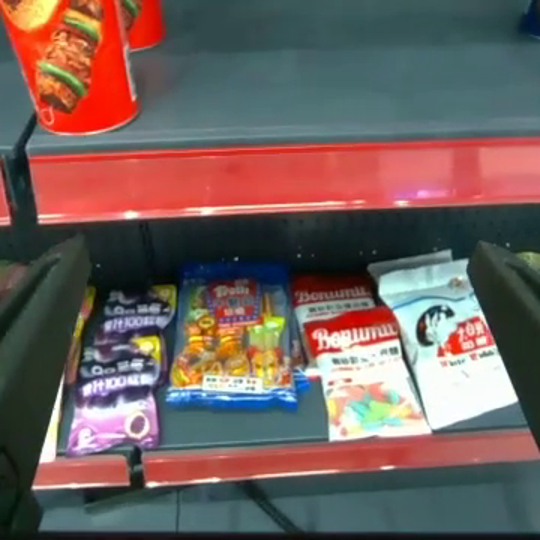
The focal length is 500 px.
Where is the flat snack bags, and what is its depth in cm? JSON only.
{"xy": [233, 338], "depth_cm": 66.9}
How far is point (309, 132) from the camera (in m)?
0.304
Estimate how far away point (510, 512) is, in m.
0.926
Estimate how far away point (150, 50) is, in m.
0.410
